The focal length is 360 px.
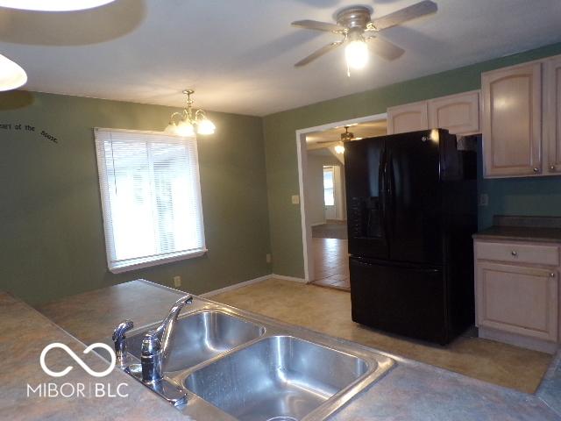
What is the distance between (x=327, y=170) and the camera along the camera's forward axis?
11617mm

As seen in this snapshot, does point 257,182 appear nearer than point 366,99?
No

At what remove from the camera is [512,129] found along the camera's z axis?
2.72 m

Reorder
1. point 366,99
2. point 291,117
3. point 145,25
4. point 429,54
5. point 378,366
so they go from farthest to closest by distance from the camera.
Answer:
point 291,117 > point 366,99 > point 429,54 > point 145,25 > point 378,366

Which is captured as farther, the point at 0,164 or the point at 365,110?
the point at 365,110

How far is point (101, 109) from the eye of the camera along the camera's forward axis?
3.56m

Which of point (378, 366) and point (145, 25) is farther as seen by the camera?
point (145, 25)

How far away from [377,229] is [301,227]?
1862mm

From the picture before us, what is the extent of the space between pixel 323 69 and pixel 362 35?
98cm

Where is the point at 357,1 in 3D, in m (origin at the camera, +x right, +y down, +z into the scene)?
(0.41, -1.12, 1.92)

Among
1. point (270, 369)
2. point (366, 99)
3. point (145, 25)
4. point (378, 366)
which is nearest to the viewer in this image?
point (378, 366)

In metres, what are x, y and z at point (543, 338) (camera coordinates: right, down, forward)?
(1.86, 0.91, 2.54)

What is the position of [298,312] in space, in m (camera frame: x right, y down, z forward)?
(0.19, 1.07, 3.73)

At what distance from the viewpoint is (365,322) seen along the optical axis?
3.16 m

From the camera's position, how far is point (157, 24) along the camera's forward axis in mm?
2049

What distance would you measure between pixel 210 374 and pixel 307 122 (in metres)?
3.80

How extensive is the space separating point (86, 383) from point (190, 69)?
2.54 metres

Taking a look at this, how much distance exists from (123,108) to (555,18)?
3.67m

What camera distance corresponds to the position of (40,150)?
126 inches

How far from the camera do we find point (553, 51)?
9.06 feet

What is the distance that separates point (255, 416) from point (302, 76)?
278cm

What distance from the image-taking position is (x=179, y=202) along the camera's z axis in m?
4.13

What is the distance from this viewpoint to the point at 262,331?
1.32 m
